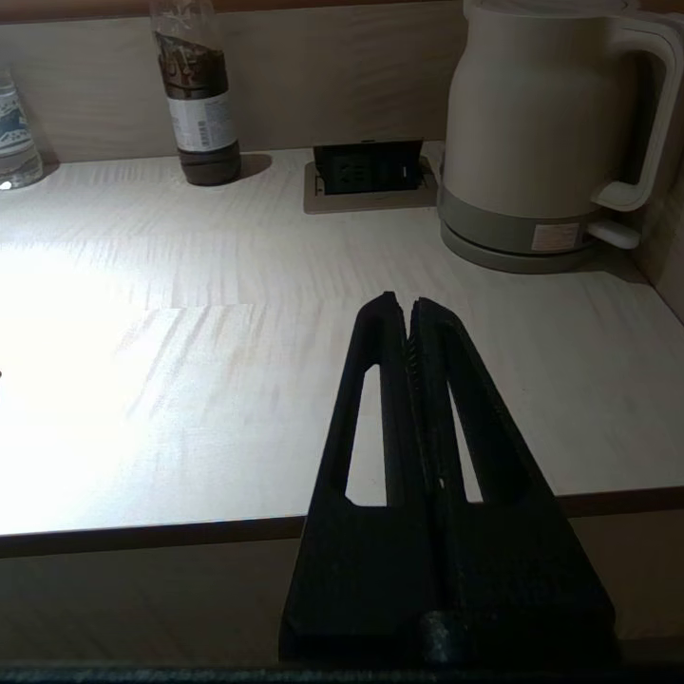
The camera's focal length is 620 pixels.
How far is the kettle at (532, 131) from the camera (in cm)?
45.1
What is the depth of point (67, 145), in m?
0.710
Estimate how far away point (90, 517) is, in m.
0.326
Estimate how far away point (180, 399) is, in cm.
39.6
